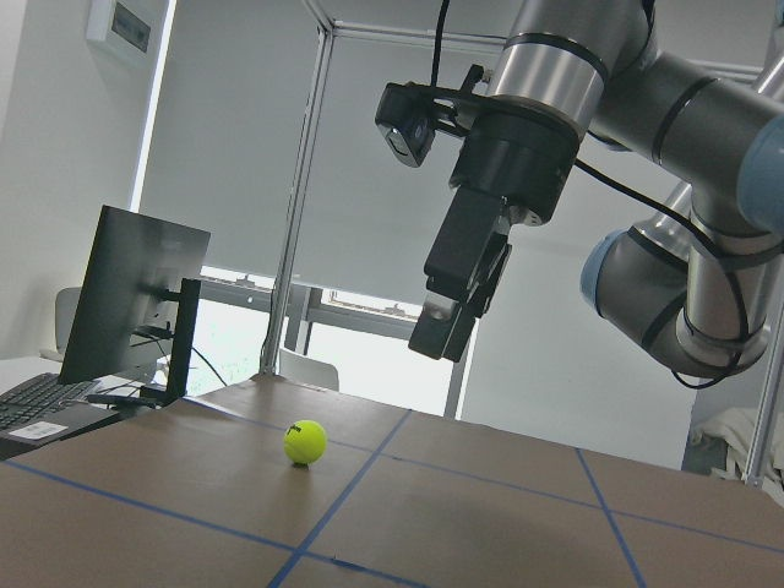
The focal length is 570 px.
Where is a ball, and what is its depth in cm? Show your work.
Location: (306, 435)
Endpoints: (289, 457), (320, 426)
Apparent span = √((320 − 289)² + (457 − 426)²) = 44 px
Physical span ≈ 6.6 cm
Distance = focal length × physical span / apparent span = 570 × 6.6 / 44 = 85.5 cm
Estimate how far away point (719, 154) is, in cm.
37.7
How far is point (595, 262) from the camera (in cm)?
67.8
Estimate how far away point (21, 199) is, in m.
2.13
